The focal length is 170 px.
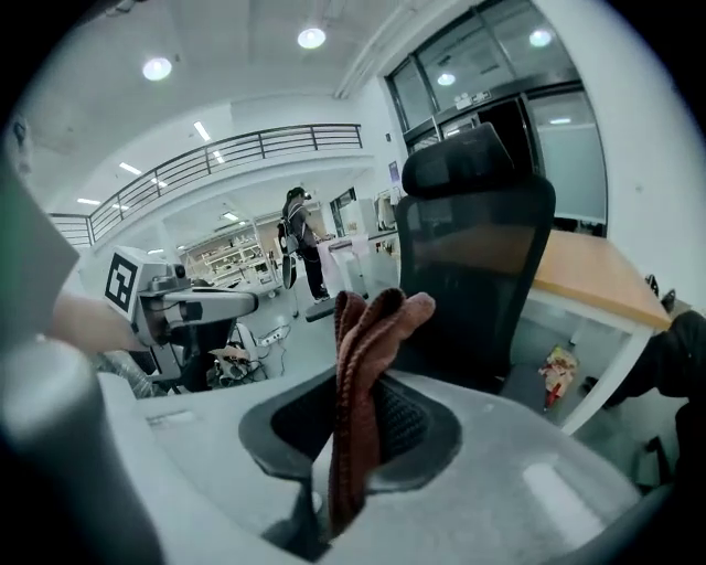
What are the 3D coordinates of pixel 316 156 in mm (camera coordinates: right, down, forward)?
(-858, -2906, 3141)

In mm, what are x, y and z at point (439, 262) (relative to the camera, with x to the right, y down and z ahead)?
(269, -76, 494)

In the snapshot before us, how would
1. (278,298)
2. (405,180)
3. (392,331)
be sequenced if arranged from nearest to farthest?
1. (392,331)
2. (405,180)
3. (278,298)

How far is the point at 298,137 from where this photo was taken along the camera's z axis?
302.7 cm

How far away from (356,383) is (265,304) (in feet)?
9.86

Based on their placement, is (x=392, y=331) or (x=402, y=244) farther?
(x=402, y=244)

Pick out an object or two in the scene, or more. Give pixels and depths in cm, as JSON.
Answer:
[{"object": "cloth", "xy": [359, 386], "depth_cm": 8.3}]

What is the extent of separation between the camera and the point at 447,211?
1.444 ft

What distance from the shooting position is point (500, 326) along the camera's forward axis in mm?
351

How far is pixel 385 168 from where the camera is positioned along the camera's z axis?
3395mm

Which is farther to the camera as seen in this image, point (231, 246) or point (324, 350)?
point (231, 246)

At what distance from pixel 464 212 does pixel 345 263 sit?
124.4 cm

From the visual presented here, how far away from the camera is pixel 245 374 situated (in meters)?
1.13

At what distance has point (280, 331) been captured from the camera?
1.75m

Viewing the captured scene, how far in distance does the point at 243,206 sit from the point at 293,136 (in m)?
2.49

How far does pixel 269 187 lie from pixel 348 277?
359.7 centimetres

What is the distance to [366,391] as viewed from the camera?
0.09 metres

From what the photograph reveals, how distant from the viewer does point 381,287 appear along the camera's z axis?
88.46 inches
